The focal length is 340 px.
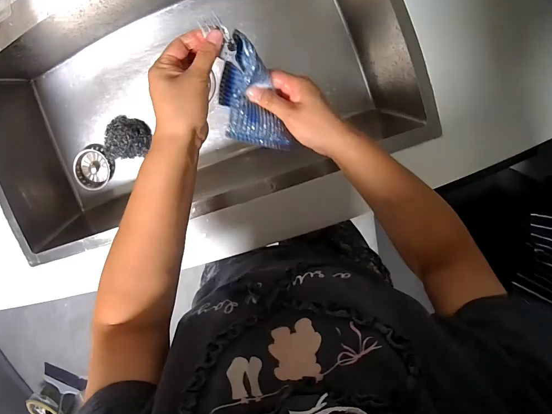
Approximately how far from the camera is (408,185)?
35.7cm

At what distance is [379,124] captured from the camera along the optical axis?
0.656 m

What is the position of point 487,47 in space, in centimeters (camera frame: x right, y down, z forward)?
(34.3, -23.5, 41.4)

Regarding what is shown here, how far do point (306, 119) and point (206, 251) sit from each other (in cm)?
26.0

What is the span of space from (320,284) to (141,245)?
17.1 centimetres

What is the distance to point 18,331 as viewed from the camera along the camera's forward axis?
144.2 centimetres

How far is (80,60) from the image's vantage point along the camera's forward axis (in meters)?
0.589

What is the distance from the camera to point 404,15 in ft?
1.334

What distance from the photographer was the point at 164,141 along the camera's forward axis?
0.291 m

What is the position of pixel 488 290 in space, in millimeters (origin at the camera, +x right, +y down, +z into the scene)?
(216, 84, 287)

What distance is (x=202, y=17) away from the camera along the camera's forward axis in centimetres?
56.5

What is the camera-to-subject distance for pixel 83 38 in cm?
53.4

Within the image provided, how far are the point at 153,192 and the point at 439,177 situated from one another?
1.363 ft

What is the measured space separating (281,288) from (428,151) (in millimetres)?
304

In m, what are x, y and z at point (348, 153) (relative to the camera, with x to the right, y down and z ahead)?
(0.078, -0.056, 0.355)

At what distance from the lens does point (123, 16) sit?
0.522 meters

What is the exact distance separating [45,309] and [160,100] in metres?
1.748
